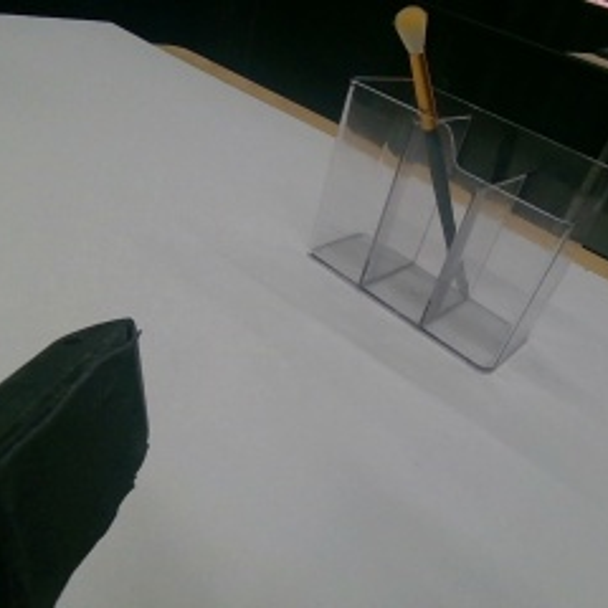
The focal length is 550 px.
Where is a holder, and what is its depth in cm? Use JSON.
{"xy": [452, 254], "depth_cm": 26.2}
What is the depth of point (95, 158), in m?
0.352
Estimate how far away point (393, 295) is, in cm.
29.4
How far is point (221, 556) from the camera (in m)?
0.164
